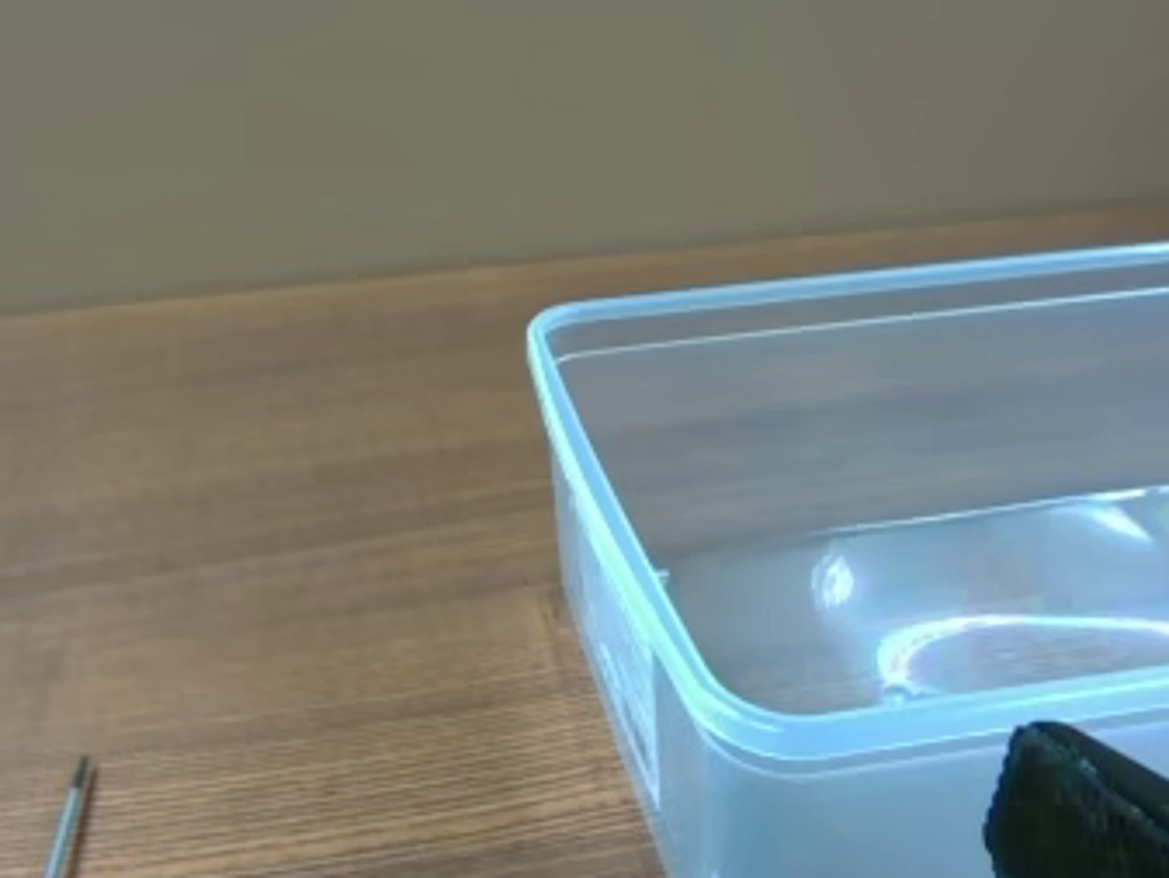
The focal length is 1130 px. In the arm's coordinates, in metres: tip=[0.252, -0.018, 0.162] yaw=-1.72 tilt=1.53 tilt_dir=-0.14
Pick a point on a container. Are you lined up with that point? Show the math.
Container: at (1142, 491)
Where the gripper would land if lowered vertically: below the picture
Error right in the picture: about 0.234 m
Error up in the picture: about 0.267 m
Picture right, in the arm's axes = (cos(yaw), sin(yaw)) = (cos(-1.72), sin(-1.72)) = (-0.149, -0.989)
Picture up, in the arm's axes = (-sin(yaw), cos(yaw)) = (0.989, -0.149)
Move = error right * picture right + error up * picture up = 0.234 * (-0.149, -0.989) + 0.267 * (0.989, -0.149) = (0.229, -0.271) m
Target = tip + move = (0.252, -0.018) + (0.229, -0.271) = (0.481, -0.289) m
Distance to move = sqrt(0.229^2 + (-0.271)^2) = 0.355 m
Lined up (within 0.02 m)? 0.355 >= 0.02, so no
